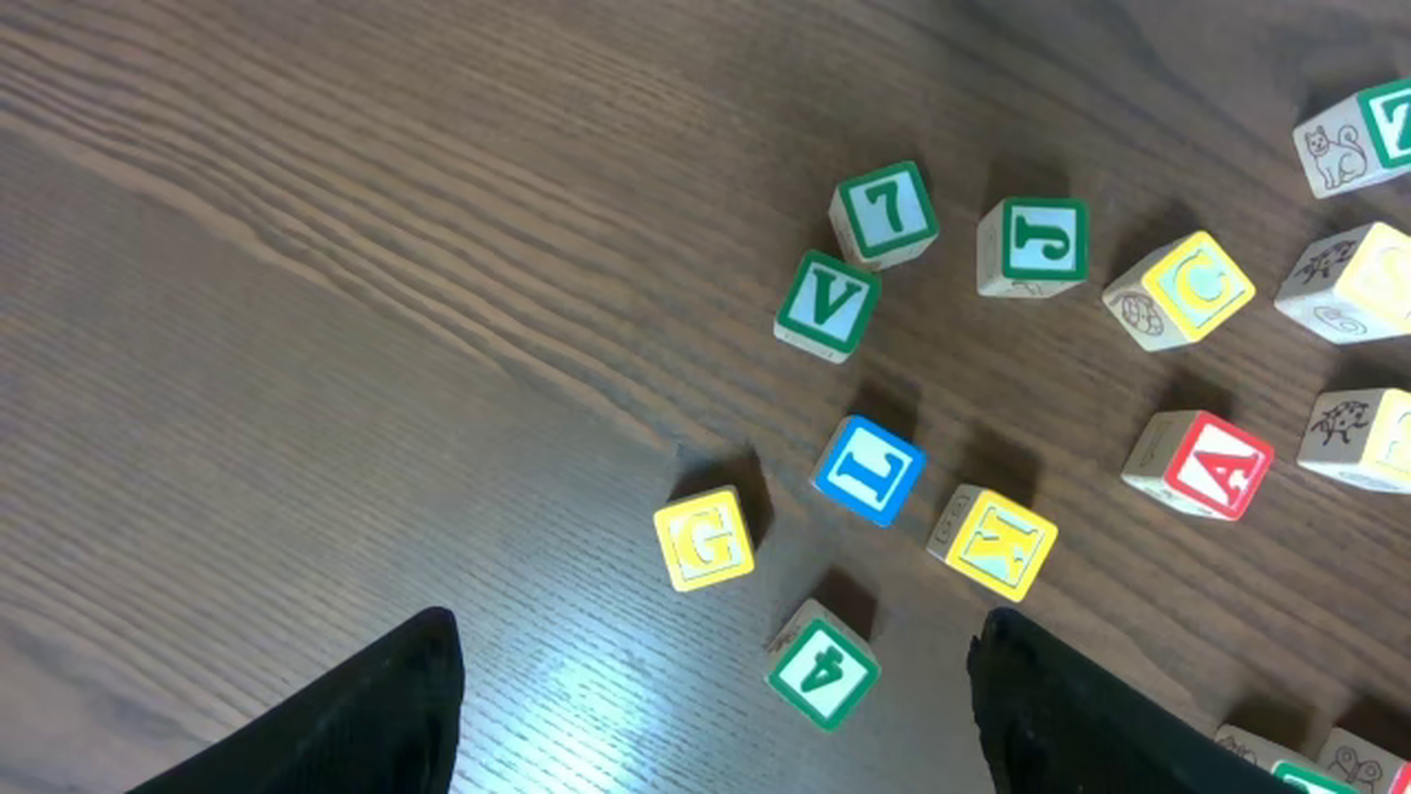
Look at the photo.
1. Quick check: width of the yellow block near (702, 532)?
0.030 m.
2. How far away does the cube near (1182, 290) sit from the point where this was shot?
0.249 m.
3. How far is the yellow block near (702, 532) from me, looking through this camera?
0.255 m.
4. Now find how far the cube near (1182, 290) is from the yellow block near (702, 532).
0.190 m.
